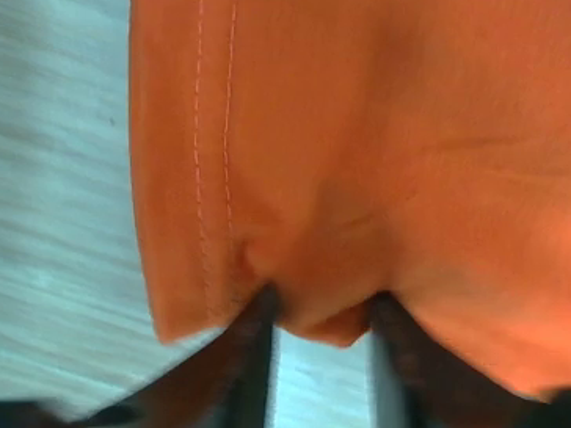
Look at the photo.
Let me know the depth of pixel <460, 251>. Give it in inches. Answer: 5.4
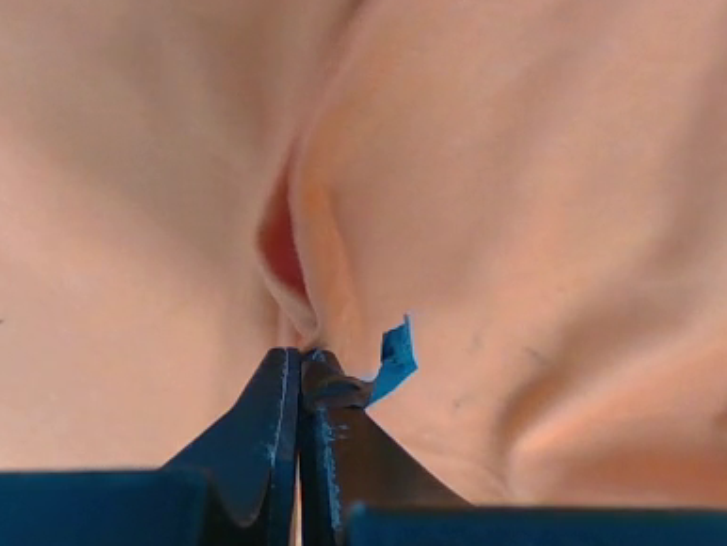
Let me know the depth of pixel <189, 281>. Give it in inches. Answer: 6.5
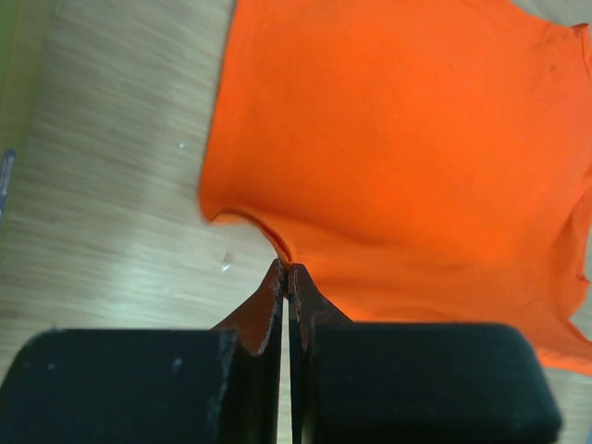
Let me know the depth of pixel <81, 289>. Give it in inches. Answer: 10.0
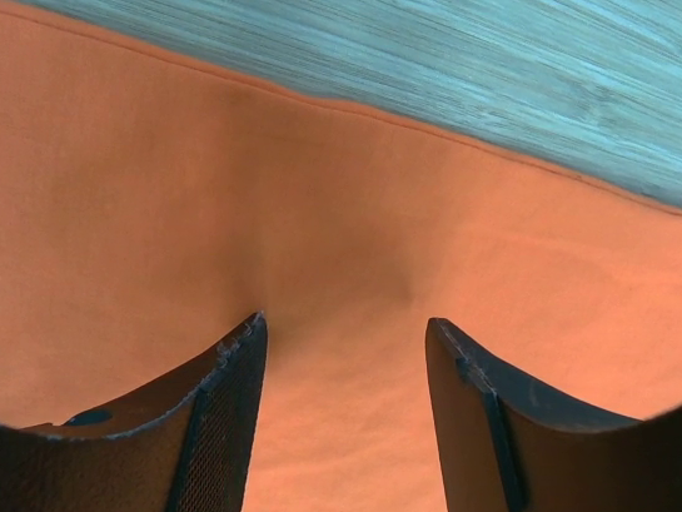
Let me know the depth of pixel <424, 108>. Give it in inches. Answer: 5.5
